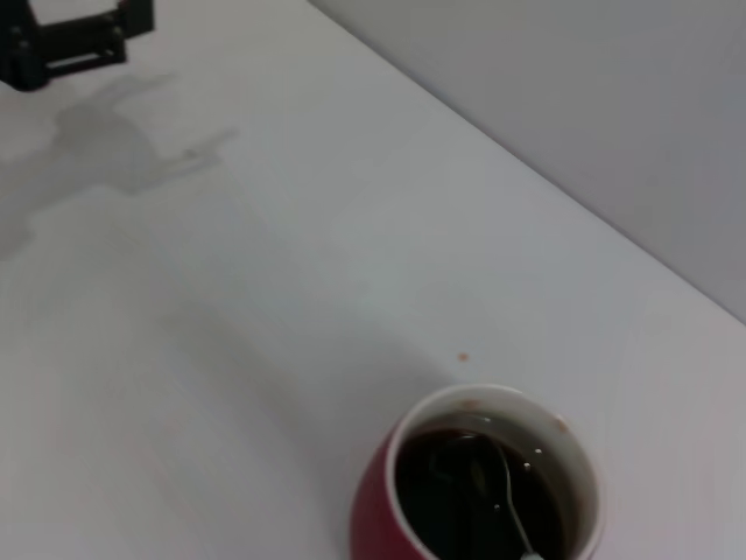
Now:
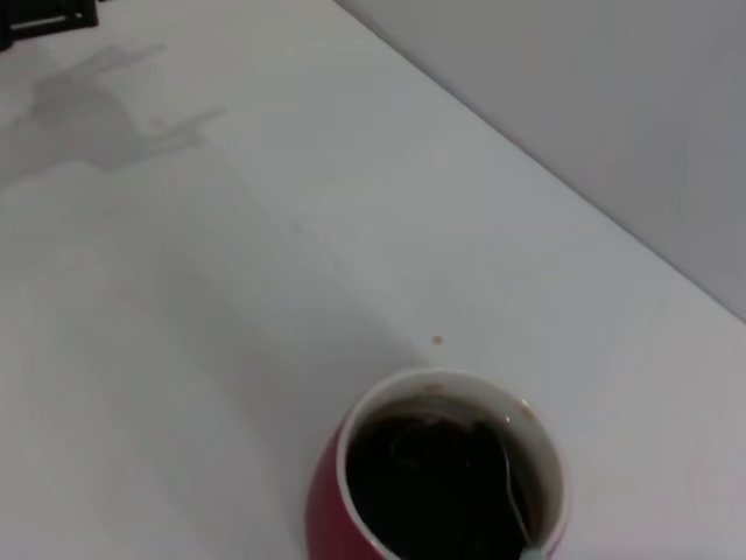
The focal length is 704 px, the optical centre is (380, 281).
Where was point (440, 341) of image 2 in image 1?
[465, 357]
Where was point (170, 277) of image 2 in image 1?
[200, 300]
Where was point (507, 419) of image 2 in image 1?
[540, 432]
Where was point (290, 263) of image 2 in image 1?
[314, 283]
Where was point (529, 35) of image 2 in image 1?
[537, 58]
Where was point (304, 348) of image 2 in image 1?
[333, 366]
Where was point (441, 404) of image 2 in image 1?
[476, 419]
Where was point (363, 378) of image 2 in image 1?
[390, 394]
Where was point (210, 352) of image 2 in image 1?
[242, 373]
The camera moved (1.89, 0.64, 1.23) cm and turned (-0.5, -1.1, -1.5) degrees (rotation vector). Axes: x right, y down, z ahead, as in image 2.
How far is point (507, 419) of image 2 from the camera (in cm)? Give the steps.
In image 1: (540, 432)
Lens distortion: small
Corrected for the turn = (540, 432) rotated by (0.5, 1.1, 1.5) degrees = (550, 431)
Parallax in x = 550 - 507 = 43 px
Pixels from centre = 550 - 380 = 170 px
Depth = (focal length · move right - pixels from centre · move ahead) / parallax = (704 · 1.89 - 170 · 1.23) / 43 = (1330.56 - 209.1) / 43 = 1121.46 / 43 = 26.1 cm
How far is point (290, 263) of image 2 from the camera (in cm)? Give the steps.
In image 1: (314, 283)
Lens distortion: small
Corrected for the turn = (314, 283) rotated by (0.5, 1.1, 1.5) degrees = (328, 275)
Parallax in x = 328 - 290 = 38 px
Pixels from centre = 328 - 380 = -52 px
Depth = (focal length · move right - pixels from centre · move ahead) / parallax = (704 · 1.89 - (-52) · 1.23) / 38 = (1330.56 - (-63.96)) / 38 = 1394.52 / 38 = 36.7 cm
